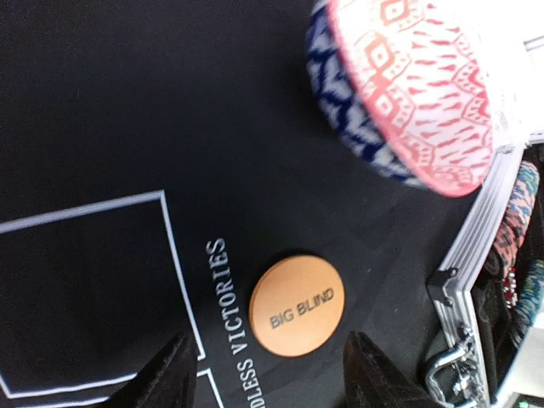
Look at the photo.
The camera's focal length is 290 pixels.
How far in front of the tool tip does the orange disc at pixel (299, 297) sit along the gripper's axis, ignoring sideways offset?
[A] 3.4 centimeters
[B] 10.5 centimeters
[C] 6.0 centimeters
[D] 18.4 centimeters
A
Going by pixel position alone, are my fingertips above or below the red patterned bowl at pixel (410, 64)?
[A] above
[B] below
B
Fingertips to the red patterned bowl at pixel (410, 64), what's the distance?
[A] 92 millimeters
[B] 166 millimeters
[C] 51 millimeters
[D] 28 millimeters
B
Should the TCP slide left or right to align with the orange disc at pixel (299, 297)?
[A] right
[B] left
A
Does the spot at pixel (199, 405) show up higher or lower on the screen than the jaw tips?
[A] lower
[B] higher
A
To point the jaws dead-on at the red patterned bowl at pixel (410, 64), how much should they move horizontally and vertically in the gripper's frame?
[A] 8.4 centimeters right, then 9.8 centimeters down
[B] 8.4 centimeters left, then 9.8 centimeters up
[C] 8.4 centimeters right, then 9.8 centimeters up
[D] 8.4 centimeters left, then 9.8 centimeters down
C
